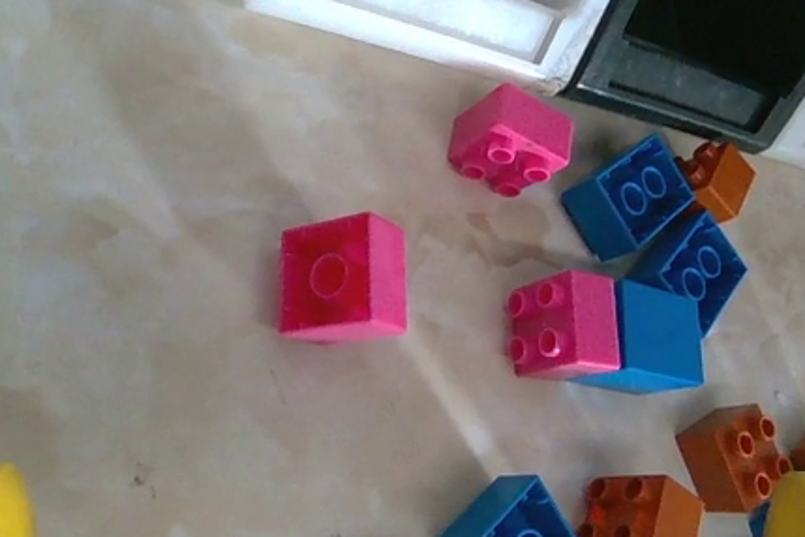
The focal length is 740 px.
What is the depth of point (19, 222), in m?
0.19
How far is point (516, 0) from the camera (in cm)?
24.9
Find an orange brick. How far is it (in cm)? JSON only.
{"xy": [640, 526], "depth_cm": 23.5}
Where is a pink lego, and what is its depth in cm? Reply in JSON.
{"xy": [340, 263], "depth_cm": 20.7}
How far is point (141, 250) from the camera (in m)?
0.21
